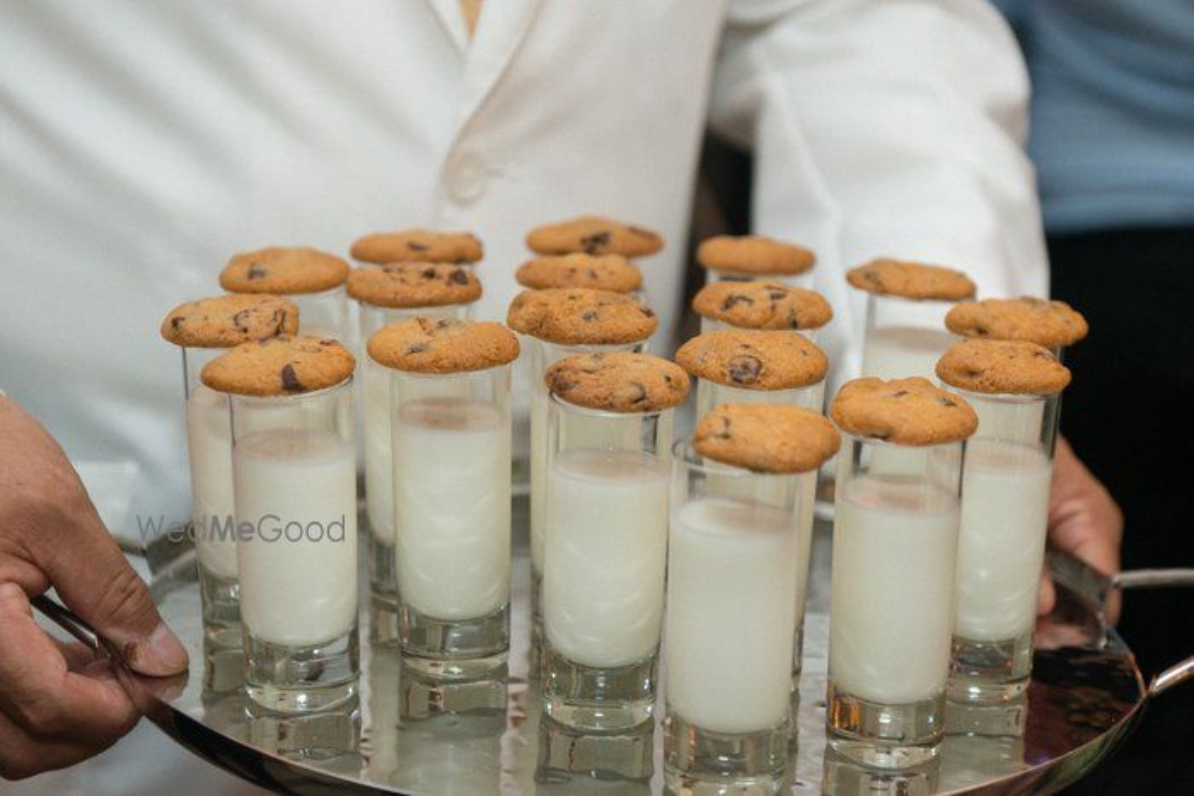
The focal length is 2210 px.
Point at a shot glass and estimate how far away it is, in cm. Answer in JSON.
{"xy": [809, 500], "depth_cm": 67.1}
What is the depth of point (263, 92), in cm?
86.2
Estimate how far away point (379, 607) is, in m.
0.75
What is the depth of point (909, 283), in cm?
77.5
